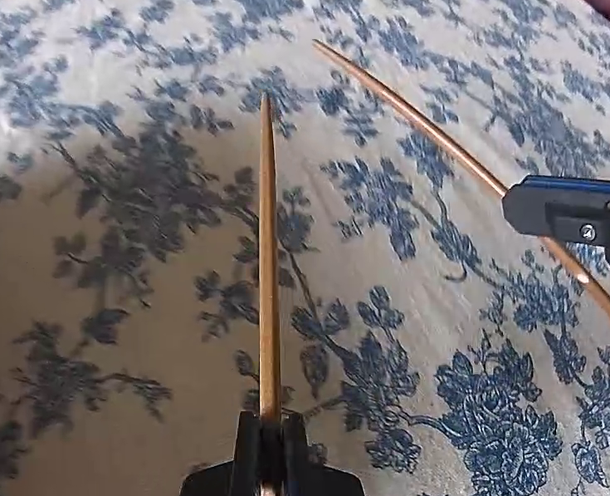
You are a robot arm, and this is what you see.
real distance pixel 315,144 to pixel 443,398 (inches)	5.3
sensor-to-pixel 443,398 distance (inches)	6.9
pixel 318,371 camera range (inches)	6.9
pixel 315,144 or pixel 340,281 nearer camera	pixel 340,281
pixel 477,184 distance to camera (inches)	9.5
